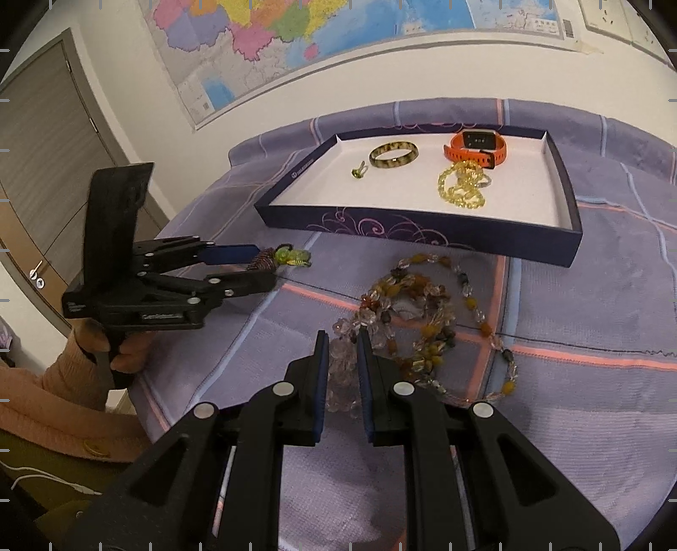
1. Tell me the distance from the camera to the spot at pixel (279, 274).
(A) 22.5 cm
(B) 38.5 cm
(A) 22.5 cm
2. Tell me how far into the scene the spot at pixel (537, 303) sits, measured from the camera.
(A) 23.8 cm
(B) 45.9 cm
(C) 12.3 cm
(C) 12.3 cm
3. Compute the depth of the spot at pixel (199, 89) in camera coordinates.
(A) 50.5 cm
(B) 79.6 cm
(A) 50.5 cm
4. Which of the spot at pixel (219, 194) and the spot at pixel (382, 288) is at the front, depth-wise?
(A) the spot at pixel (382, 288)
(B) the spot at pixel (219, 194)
(A) the spot at pixel (382, 288)
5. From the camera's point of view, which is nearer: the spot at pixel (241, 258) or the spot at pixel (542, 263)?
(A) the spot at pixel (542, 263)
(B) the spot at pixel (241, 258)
(A) the spot at pixel (542, 263)
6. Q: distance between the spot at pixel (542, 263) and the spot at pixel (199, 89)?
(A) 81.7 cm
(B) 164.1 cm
(A) 81.7 cm
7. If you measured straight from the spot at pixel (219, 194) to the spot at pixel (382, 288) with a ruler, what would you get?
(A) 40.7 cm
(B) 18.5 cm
(A) 40.7 cm
